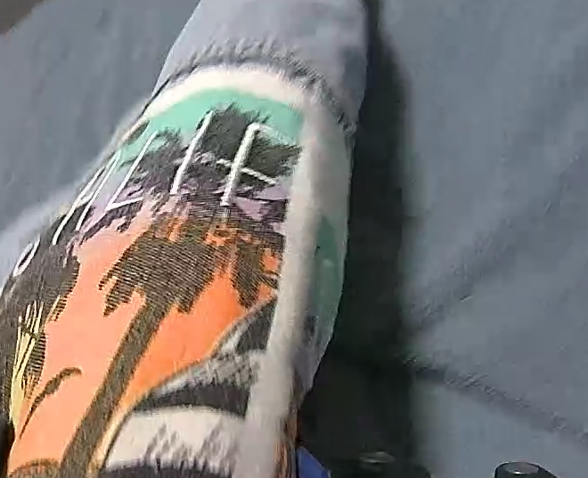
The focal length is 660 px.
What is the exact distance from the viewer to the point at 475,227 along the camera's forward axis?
23.5cm

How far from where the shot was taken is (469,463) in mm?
181

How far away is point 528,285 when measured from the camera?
0.675ft

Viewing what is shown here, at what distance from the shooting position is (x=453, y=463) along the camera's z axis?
0.183 m

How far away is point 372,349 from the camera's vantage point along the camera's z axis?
0.229 meters

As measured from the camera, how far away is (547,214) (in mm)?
219

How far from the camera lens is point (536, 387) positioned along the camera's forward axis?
182 millimetres

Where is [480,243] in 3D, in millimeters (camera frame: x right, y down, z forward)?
(66, 1, 229)

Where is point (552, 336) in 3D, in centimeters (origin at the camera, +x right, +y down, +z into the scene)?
(7.9, 2.8, 18.9)

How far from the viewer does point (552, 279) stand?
7.89 inches

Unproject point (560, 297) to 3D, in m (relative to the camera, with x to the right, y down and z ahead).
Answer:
(0.083, 0.017, 0.195)

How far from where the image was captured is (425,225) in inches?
9.87

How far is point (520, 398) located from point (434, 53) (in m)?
0.186
